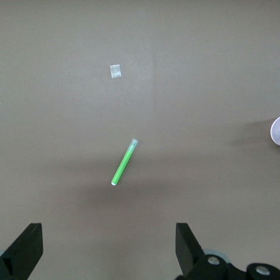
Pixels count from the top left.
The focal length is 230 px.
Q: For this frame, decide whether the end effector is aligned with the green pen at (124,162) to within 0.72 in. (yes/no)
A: no
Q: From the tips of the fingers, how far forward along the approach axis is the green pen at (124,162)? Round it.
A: approximately 41 cm
